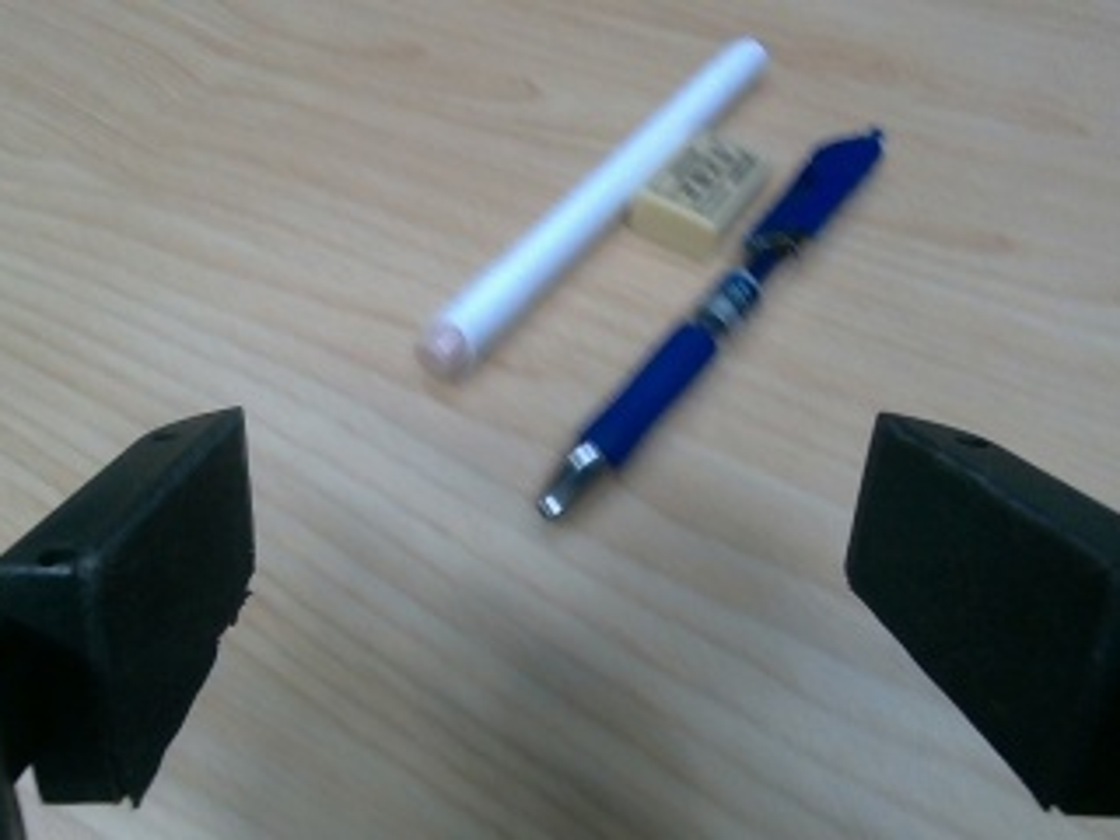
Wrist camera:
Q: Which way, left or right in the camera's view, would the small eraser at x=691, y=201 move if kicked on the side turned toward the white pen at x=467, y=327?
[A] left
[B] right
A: B
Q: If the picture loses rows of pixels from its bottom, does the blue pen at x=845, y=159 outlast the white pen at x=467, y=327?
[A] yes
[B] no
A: A
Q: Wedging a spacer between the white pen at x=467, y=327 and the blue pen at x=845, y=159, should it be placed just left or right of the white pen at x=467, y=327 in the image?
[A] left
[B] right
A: B
